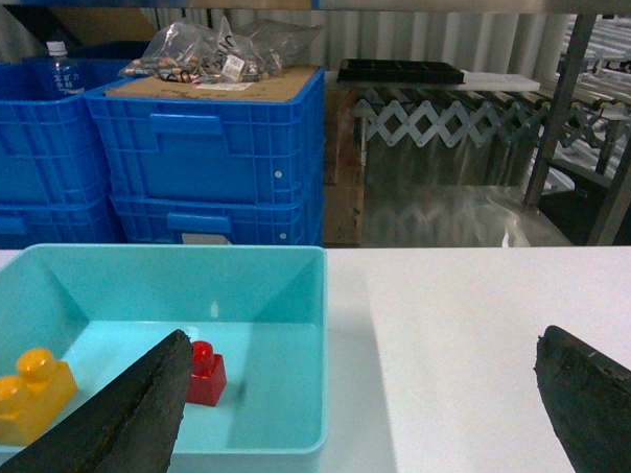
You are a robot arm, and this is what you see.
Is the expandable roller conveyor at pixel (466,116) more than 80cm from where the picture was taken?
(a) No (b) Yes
(b) Yes
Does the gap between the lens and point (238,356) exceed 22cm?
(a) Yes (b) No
(a) Yes
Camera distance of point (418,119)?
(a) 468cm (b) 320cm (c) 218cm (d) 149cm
(d) 149cm
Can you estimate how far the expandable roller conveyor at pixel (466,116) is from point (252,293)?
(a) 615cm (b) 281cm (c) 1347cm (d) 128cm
(d) 128cm
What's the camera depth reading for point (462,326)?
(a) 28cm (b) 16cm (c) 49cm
(c) 49cm
